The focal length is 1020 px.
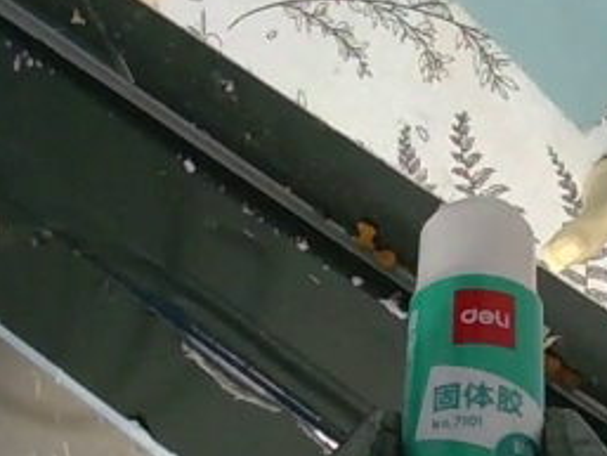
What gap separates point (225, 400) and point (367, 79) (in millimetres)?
140

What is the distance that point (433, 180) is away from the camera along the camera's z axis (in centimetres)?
31.0

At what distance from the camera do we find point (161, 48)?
0.361 m

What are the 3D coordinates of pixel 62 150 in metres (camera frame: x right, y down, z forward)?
(-0.086, -0.028, 0.396)

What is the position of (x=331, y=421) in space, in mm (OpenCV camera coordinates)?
(11, 69, 365)

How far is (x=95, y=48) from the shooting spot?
1.250 feet

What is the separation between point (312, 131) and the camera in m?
0.336

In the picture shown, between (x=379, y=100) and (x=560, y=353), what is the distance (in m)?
0.096

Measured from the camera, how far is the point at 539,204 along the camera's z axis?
29.2 cm

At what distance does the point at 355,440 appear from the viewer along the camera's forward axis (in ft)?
0.416

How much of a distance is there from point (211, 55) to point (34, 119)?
0.085 metres

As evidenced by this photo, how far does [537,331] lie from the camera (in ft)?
0.457

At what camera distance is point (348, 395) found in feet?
1.170

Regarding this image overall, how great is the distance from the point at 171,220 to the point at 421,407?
0.835ft

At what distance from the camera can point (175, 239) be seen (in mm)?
379

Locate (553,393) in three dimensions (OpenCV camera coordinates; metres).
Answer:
(0.081, 0.053, 0.320)
